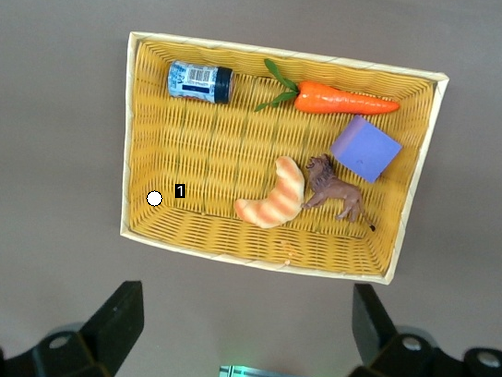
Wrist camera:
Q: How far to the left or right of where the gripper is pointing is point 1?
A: 16.9 cm left, roughly.
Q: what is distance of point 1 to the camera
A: Depth: 54.1 cm.
